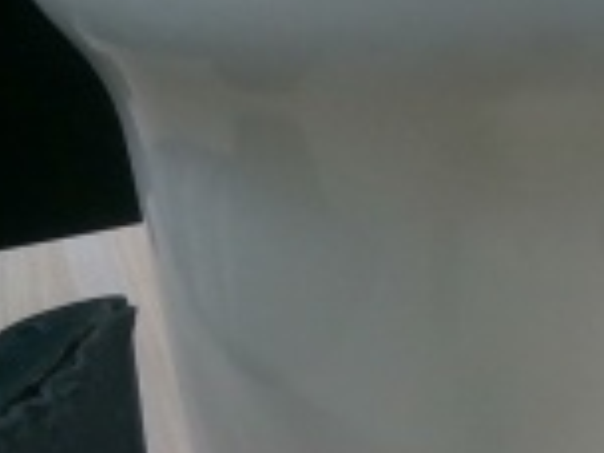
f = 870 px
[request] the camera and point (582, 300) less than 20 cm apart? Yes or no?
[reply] yes
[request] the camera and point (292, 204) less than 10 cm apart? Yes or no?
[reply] yes
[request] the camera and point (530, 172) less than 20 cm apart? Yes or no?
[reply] yes
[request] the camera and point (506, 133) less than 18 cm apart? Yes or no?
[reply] yes
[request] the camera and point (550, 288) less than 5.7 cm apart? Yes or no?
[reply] no
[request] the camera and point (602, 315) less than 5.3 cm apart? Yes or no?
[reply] no
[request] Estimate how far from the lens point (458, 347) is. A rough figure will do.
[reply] approximately 9 cm
